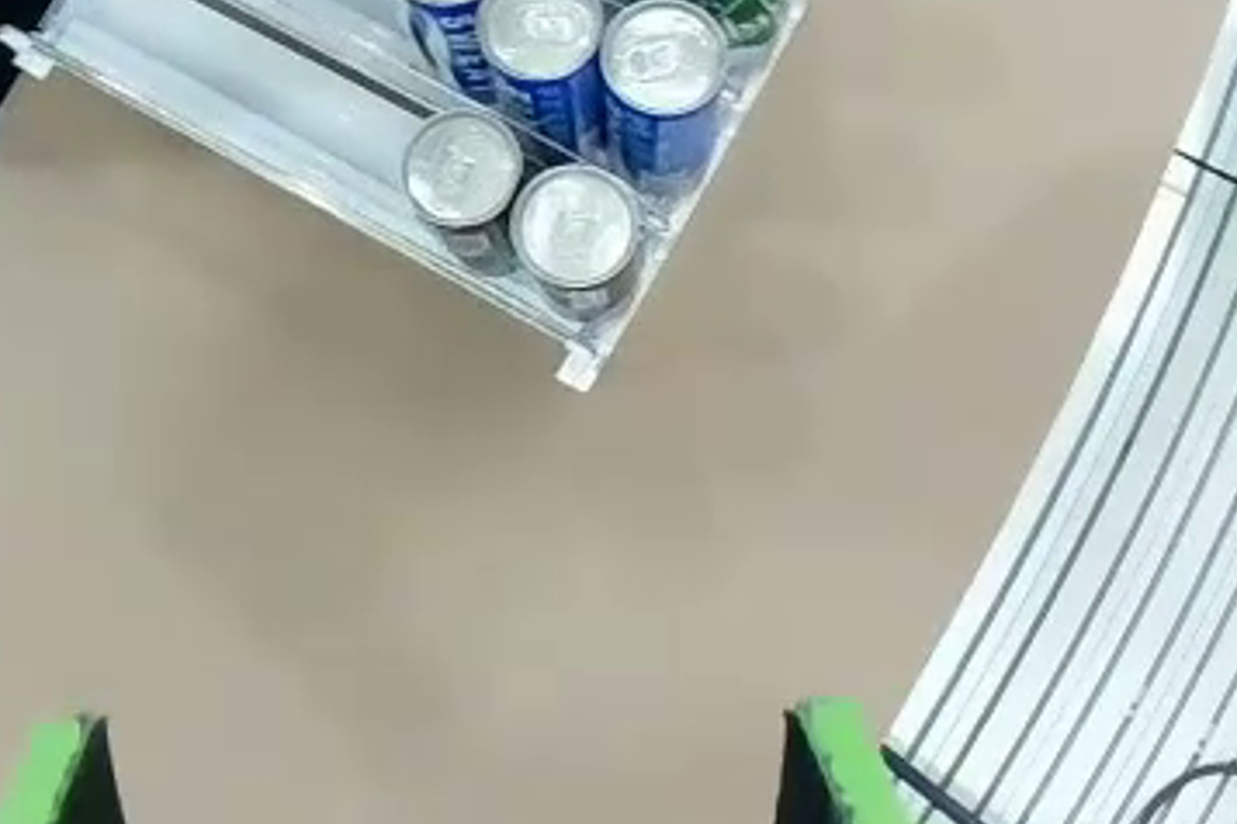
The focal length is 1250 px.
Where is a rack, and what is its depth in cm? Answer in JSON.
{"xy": [226, 5], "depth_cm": 67.9}
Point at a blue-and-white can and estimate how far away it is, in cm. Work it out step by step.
Position in the image: (667, 50)
Endpoints: (608, 96), (722, 96)
Size in pixels = 722 − 608 = 114 px
Physical size ≈ 4.7 cm
Distance from the camera = focal length × physical size ÷ size in pixels = 1250 × 4.7 ÷ 114 = 51.5 cm
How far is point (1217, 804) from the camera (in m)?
0.663
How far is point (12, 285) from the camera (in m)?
0.679
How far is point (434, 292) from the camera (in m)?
0.644
